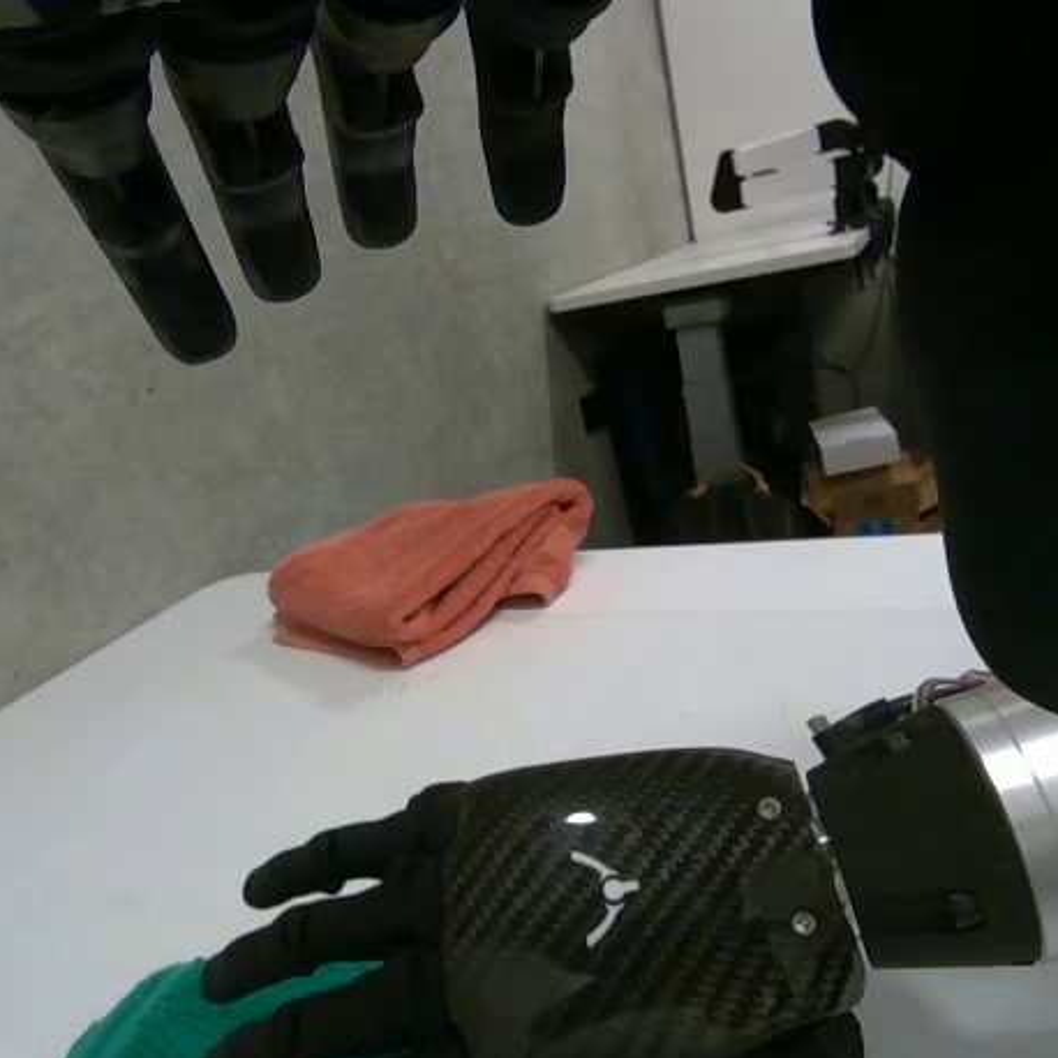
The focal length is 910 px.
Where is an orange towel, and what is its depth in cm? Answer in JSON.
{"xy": [437, 567], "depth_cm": 66.1}
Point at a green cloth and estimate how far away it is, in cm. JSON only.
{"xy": [146, 1052], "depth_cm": 30.7}
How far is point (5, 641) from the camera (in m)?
0.771
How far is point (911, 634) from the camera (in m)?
0.530
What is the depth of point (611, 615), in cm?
64.9
